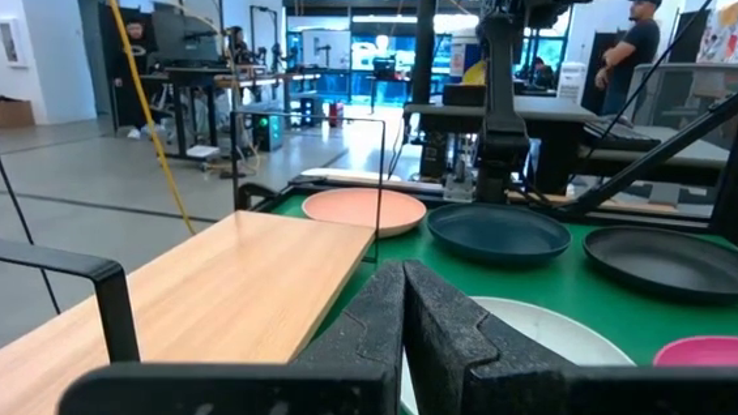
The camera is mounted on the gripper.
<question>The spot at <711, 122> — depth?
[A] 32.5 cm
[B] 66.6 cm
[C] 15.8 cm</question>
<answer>[B] 66.6 cm</answer>
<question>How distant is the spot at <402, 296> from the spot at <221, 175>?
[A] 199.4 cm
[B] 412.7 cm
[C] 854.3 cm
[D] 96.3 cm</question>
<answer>[B] 412.7 cm</answer>
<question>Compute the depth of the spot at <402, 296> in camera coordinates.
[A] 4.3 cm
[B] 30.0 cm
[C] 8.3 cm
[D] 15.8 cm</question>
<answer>[C] 8.3 cm</answer>
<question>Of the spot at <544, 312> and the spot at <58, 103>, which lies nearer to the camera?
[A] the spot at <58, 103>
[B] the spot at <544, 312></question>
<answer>[B] the spot at <544, 312></answer>
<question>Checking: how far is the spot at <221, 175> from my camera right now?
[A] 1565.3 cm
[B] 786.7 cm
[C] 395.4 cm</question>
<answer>[C] 395.4 cm</answer>
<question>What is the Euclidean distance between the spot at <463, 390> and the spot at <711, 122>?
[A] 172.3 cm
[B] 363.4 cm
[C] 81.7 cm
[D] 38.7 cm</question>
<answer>[C] 81.7 cm</answer>
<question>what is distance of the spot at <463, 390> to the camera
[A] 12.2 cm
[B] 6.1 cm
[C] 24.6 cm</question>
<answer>[B] 6.1 cm</answer>
